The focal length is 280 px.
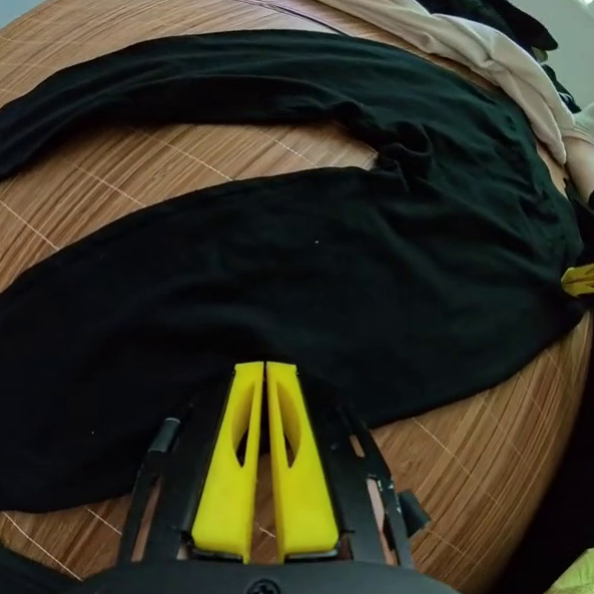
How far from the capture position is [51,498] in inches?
5.21

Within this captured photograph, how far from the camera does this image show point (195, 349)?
7.75 inches

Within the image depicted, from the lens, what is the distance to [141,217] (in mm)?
213

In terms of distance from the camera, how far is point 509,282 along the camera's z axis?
0.292m

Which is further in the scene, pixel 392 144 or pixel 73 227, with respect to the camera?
pixel 392 144

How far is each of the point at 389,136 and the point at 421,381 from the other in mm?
252

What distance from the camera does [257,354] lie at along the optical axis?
20.6 cm

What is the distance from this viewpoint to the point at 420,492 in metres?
0.212

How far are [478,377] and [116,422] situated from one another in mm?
335

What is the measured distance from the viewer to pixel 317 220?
0.805 feet

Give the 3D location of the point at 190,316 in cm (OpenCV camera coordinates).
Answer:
(-7.8, 1.2, 20.2)

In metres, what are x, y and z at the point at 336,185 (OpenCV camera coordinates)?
(0.037, -0.104, 0.258)

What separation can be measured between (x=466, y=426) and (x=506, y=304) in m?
0.148

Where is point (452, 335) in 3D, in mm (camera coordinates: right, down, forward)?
(151, 29, 254)

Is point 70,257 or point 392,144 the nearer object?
point 70,257

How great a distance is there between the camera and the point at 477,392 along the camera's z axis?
25.0cm

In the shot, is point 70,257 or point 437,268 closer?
point 70,257

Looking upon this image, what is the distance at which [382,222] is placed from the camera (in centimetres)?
26.1

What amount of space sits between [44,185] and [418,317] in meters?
0.380

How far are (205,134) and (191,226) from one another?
0.358ft

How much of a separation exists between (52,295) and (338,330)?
0.774ft
